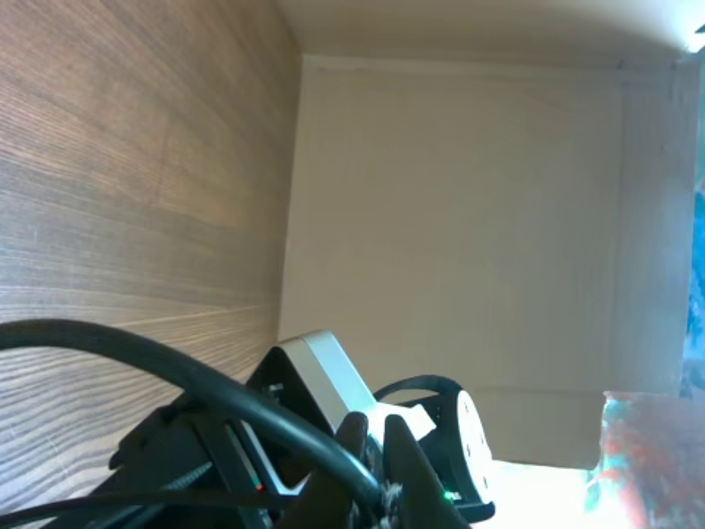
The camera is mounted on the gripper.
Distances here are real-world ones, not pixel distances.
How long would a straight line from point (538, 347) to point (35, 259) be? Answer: 31.7 inches
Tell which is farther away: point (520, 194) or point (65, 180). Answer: point (520, 194)
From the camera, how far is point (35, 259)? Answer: 14.1 inches
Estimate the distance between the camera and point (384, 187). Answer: 37.1 inches
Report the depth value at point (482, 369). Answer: 35.6 inches
